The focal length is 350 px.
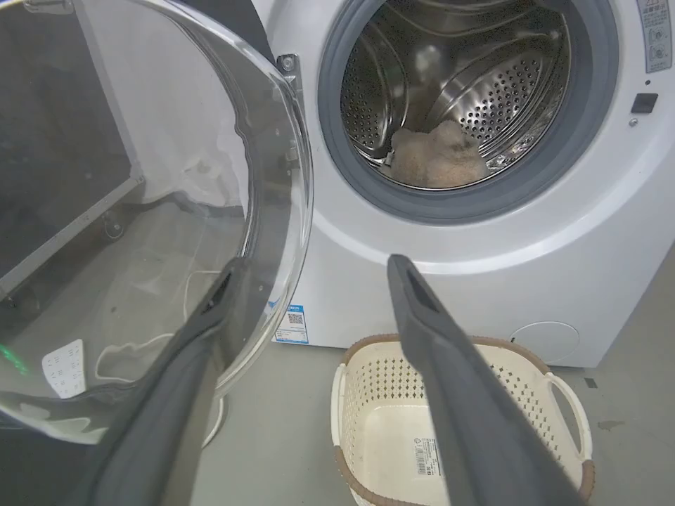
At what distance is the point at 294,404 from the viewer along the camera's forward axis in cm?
62.1

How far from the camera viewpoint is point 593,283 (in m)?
0.507

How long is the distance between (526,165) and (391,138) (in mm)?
370

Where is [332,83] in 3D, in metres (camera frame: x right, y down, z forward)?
(-0.006, -0.205, 0.410)

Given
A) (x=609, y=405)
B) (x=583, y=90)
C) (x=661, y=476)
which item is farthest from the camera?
(x=609, y=405)

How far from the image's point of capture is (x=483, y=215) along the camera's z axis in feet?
1.606

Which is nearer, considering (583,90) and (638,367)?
(583,90)

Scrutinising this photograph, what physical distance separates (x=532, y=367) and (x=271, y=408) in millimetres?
430

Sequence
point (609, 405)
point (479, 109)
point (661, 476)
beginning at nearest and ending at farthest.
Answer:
point (661, 476), point (609, 405), point (479, 109)

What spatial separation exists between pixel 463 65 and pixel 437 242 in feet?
1.396

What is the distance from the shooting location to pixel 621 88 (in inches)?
14.67

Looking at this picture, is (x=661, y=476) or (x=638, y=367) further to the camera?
(x=638, y=367)

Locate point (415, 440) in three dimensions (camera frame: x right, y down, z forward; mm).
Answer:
(123, 301, 555)

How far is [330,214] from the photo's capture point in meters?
0.519

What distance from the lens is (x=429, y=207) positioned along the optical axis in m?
0.500

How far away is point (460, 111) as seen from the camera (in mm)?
735

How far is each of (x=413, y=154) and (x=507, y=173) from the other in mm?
216

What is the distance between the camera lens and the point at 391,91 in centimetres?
74.7

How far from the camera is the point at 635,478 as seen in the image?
0.501m

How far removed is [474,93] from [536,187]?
1.185ft

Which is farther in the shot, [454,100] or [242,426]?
[454,100]

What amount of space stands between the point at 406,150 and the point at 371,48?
226mm

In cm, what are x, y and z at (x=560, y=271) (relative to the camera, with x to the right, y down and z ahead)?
(32.1, 2.7, 50.2)
